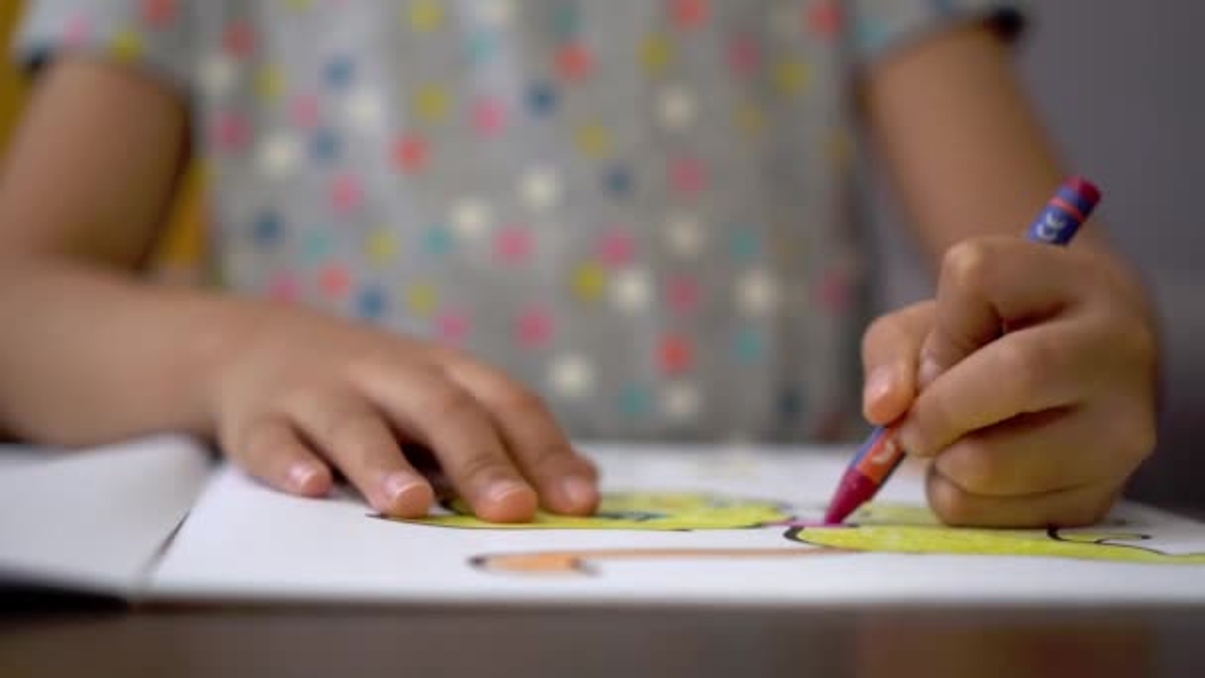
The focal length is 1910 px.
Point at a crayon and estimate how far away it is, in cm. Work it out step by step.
Pixel: (884, 439)
Endpoints: (825, 522), (1087, 181)
Apparent size = sqrt((1087 - 825)^2 + (522 - 181)^2) = 430 px
Physical size ≈ 8.8 cm
Distance = focal length * physical size / apparent size = 1910 * 8.8 / 430 = 39.1 cm
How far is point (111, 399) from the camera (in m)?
0.518
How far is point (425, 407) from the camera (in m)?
0.419
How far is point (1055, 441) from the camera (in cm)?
38.8
